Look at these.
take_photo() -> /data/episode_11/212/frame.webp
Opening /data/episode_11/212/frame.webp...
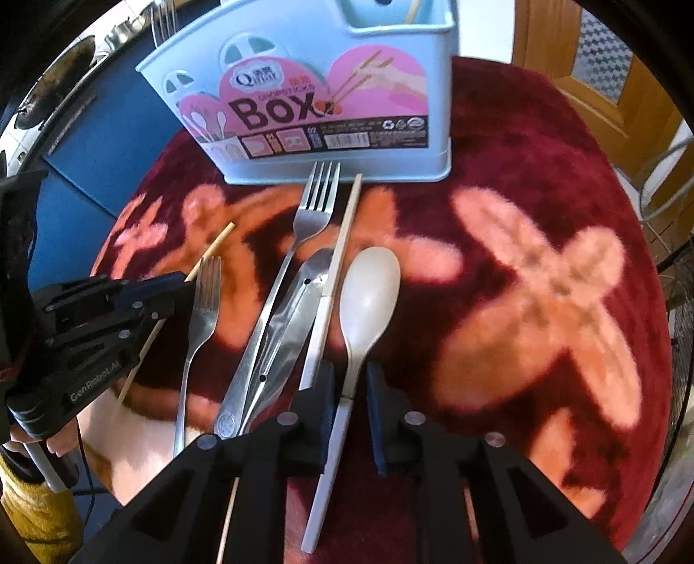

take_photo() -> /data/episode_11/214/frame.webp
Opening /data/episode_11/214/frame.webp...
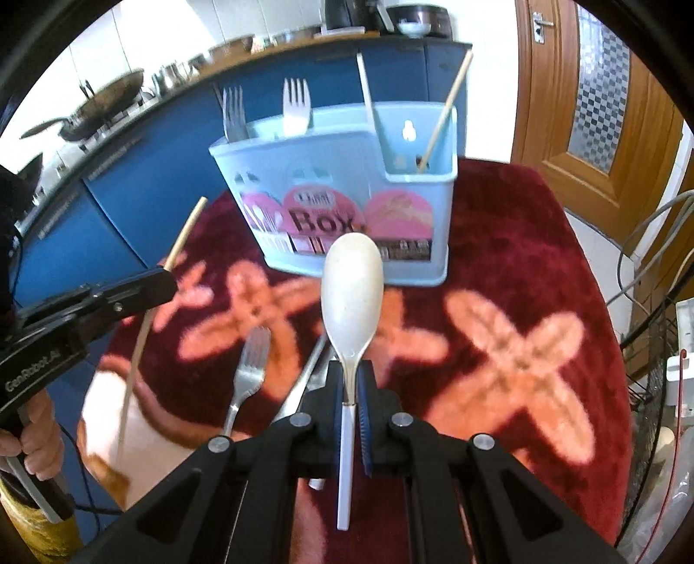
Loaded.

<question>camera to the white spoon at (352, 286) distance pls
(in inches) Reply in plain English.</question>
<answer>The camera sees the white spoon at (352, 286) at a depth of 4.4 inches.</answer>
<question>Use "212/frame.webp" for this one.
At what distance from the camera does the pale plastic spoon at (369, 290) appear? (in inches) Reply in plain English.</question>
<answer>The pale plastic spoon at (369, 290) sits 5.1 inches from the camera.</answer>
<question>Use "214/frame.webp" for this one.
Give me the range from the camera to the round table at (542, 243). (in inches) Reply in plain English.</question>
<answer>The camera sees the round table at (542, 243) at a depth of 9.4 inches.</answer>
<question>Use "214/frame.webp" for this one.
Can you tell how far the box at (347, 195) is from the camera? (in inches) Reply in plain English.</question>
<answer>The box at (347, 195) sits 6.9 inches from the camera.</answer>
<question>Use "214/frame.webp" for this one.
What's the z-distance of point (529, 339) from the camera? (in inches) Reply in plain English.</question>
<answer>The scene depth at point (529, 339) is 7.2 inches.</answer>
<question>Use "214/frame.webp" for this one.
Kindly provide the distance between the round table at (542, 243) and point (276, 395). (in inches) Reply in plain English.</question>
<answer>The round table at (542, 243) and point (276, 395) sit about 12.2 inches from each other.</answer>
